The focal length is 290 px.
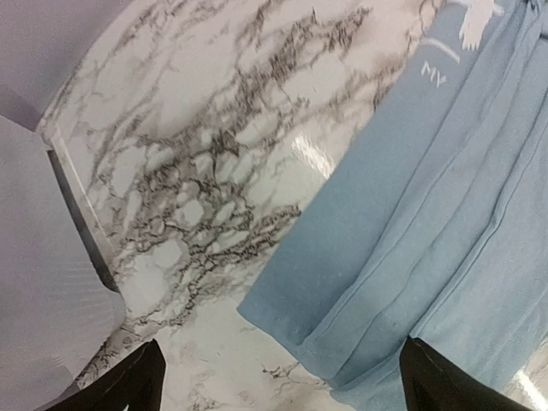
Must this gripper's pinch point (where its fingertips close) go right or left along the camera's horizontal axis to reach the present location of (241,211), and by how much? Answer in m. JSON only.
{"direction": "left", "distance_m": 0.032}

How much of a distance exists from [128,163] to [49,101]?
0.262m

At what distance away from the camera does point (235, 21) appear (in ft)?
0.845

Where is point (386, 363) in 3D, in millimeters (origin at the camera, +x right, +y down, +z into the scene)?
(78, 111, 182)

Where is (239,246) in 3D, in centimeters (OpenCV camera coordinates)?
(-3.2, 2.8, 22.7)

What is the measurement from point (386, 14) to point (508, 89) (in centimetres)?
13.0

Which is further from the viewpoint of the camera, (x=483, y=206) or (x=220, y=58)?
(x=220, y=58)

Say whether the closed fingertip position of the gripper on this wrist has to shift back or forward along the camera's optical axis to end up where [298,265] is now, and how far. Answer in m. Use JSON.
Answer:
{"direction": "forward", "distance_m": 0.118}

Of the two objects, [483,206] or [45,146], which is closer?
[483,206]

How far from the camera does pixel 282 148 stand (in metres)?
0.227

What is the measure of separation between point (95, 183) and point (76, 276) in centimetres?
11.7

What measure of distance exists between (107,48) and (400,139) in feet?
1.286

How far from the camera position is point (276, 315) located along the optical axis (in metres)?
0.210

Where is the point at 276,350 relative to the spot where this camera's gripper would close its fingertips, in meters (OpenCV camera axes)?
(-0.003, 0.057, 0.117)

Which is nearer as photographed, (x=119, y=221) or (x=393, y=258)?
(x=393, y=258)

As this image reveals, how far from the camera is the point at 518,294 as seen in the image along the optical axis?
16.5cm

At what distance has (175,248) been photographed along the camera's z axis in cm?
24.2

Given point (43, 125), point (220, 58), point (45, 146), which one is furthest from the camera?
point (43, 125)

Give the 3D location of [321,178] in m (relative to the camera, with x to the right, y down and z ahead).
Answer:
(0.032, -0.025, 0.217)

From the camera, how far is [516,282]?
16.6cm

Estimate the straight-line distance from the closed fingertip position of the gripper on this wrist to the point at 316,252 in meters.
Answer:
0.122

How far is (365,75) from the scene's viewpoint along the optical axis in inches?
8.52

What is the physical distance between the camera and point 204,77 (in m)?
0.257

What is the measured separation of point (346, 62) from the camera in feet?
0.728

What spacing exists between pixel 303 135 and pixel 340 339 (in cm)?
16.0

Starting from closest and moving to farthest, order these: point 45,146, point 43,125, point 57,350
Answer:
point 57,350 < point 45,146 < point 43,125

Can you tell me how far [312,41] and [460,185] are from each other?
177mm
